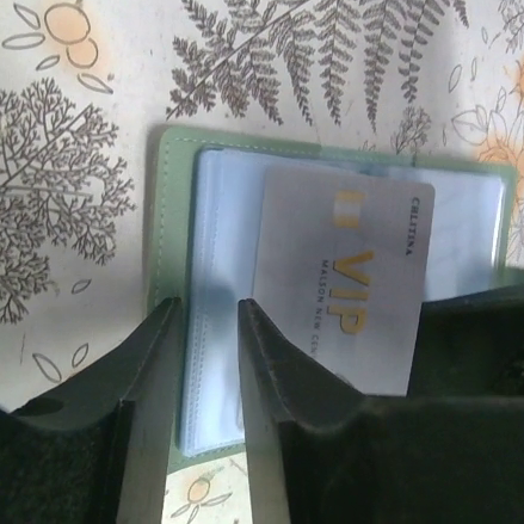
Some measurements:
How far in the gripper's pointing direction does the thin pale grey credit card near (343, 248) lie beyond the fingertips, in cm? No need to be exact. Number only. 2
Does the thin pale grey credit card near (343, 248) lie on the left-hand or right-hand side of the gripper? right
